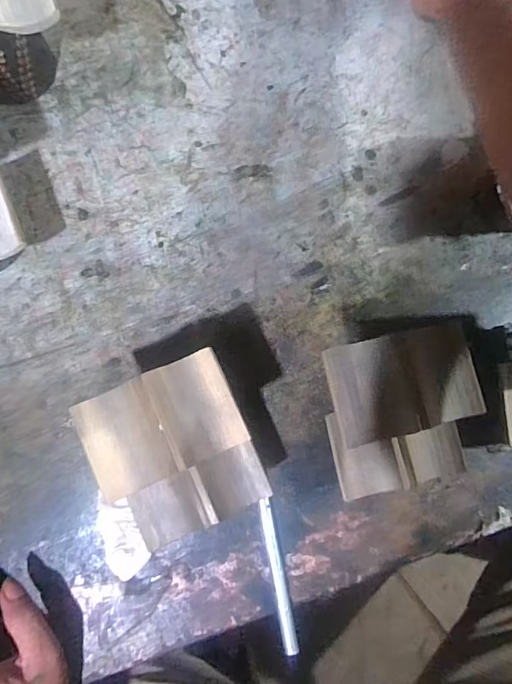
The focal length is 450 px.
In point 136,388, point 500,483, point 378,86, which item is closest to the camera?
point 136,388

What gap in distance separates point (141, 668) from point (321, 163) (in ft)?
1.789

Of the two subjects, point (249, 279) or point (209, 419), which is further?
point (249, 279)

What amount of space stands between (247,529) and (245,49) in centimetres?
48.6

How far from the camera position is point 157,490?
0.360m

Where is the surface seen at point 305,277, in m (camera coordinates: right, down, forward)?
(0.050, -0.065, 0.455)

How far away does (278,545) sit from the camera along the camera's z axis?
0.408 m

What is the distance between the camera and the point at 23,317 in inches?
17.12

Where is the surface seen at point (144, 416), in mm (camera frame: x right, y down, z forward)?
(-78, 52, 315)

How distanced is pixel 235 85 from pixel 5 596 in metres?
0.515

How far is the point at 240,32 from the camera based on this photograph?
481 millimetres

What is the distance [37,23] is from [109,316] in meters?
0.243

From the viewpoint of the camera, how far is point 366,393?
33.4 centimetres

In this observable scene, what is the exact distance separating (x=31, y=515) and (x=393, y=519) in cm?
33.0

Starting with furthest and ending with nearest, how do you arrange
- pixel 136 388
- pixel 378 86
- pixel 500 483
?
pixel 378 86, pixel 500 483, pixel 136 388

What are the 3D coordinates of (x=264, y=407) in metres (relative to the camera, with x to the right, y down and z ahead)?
(0.008, 0.063, 0.433)

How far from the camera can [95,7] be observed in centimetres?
47.9

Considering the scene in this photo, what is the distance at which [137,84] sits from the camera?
472 millimetres

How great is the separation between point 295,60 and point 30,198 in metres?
0.312

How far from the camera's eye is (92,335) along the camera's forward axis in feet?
1.433

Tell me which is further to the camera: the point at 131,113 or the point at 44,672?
the point at 131,113

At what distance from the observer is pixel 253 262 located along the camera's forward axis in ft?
1.481

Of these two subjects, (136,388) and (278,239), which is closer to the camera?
(136,388)
